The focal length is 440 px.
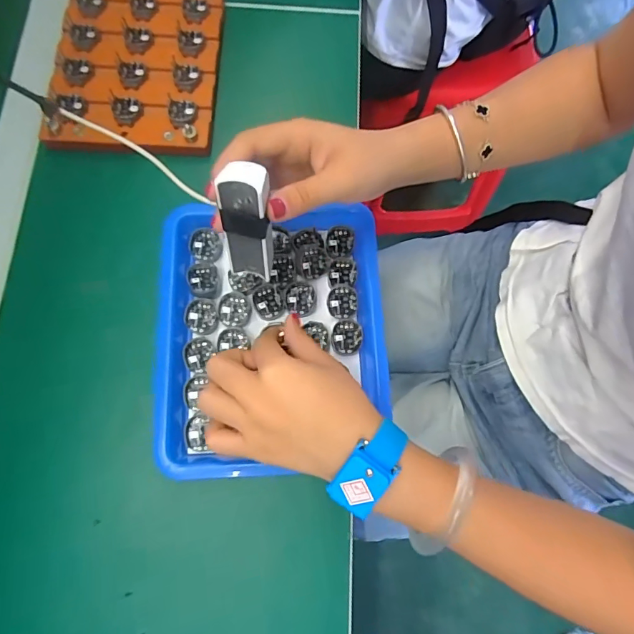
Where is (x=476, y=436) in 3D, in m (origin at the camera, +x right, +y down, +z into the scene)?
(0.163, 0.122, 0.449)

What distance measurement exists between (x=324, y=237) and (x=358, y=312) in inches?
2.81

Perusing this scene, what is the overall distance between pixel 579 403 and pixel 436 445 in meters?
0.146

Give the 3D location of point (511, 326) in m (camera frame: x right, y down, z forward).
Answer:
(0.176, 0.009, 0.397)

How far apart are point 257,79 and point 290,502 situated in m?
0.431

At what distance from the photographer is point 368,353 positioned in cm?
36.2

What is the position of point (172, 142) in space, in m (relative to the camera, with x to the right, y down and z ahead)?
(-0.130, -0.157, 0.393)

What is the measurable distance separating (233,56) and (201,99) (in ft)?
0.281

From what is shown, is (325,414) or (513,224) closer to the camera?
(325,414)

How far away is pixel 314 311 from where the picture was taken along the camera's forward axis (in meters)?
0.364

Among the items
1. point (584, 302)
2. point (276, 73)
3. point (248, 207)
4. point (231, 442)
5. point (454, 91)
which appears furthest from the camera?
point (454, 91)

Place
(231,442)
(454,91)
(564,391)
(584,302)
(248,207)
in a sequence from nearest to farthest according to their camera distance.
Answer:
1. (248,207)
2. (231,442)
3. (584,302)
4. (564,391)
5. (454,91)

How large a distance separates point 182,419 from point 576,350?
0.322 metres

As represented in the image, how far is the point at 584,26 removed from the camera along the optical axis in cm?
133.4

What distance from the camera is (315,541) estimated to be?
37.5 cm

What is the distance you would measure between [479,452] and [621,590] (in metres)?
0.211

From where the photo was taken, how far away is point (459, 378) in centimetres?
47.2

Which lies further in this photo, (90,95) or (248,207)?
(90,95)

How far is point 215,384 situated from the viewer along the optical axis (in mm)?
286

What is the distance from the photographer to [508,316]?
15.75 inches

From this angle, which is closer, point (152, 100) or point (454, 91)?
point (152, 100)

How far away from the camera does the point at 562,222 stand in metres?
0.424

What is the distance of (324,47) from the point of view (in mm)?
469
